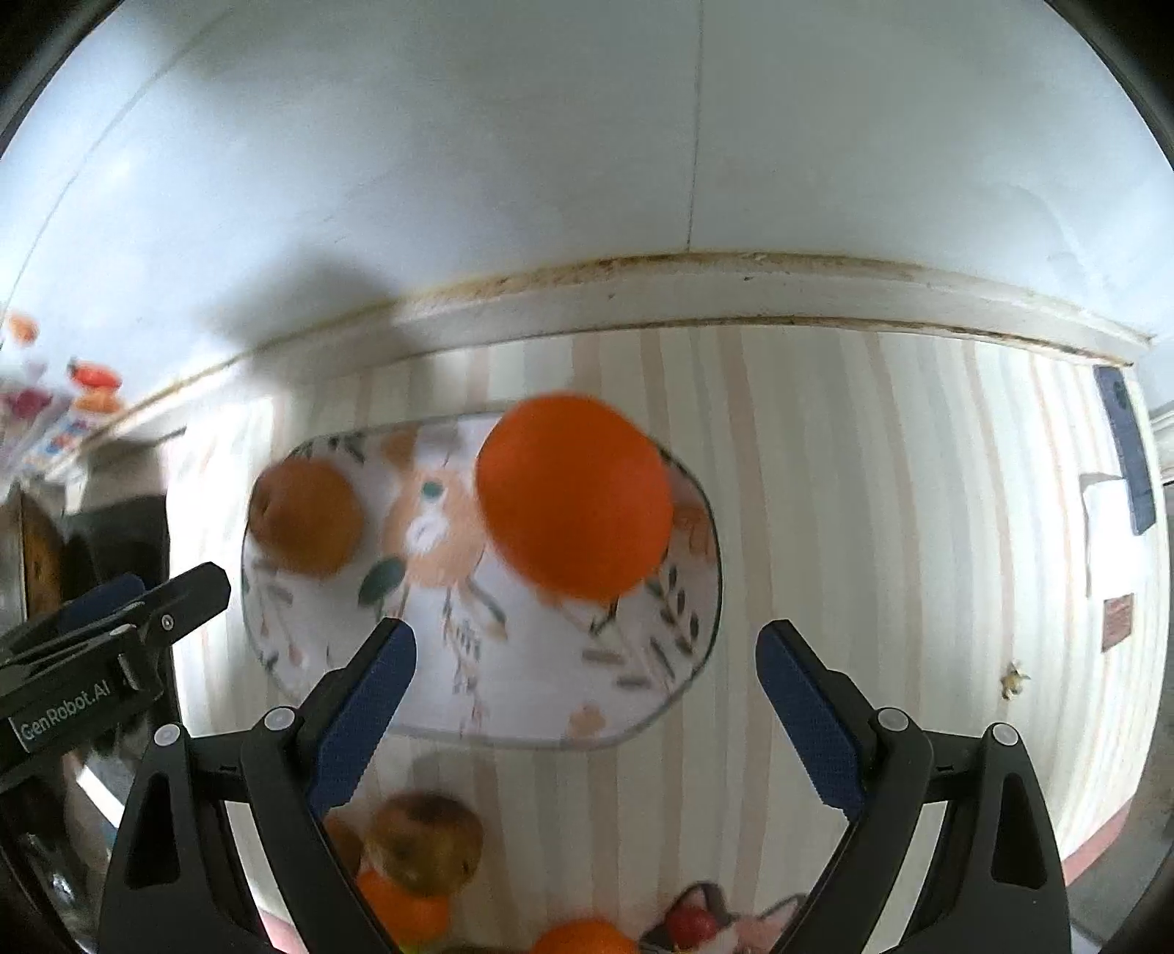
The orange at (572, 488) has a width of 0.081 m.
The yellowish-brown fruit at (303, 508) is at a depth of 0.192 m.
